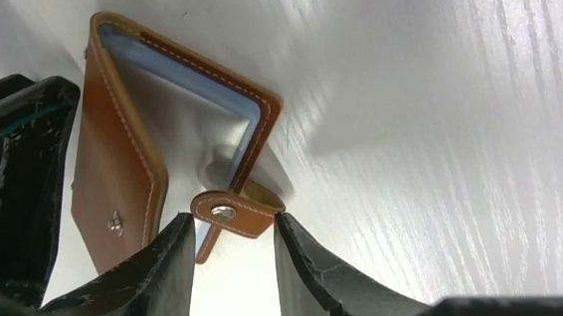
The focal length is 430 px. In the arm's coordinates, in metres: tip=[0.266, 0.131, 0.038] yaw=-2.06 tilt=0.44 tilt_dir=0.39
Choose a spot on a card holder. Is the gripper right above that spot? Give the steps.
Card holder: at (173, 110)
Spot straight below the gripper: (246, 197)
Gap right in the picture ≈ -0.035 m
Gap up in the picture ≈ 0.023 m
Picture right, in the arm's axes = (cos(yaw), sin(yaw)) = (cos(-2.06), sin(-2.06)) = (-0.470, -0.883)
Picture up, in the arm's axes = (-sin(yaw), cos(yaw)) = (0.883, -0.470)
Move = gap right × picture right + gap up × picture up = -0.035 × (-0.470, -0.883) + 0.023 × (0.883, -0.470) = (0.037, 0.020) m
Goal = tip + move = (0.266, 0.131) + (0.037, 0.020) = (0.303, 0.151) m
Distance to move = √(0.037² + 0.020²) = 0.042 m
Lined up (within 0.02 m)? 0.042 ≥ 0.02, so no
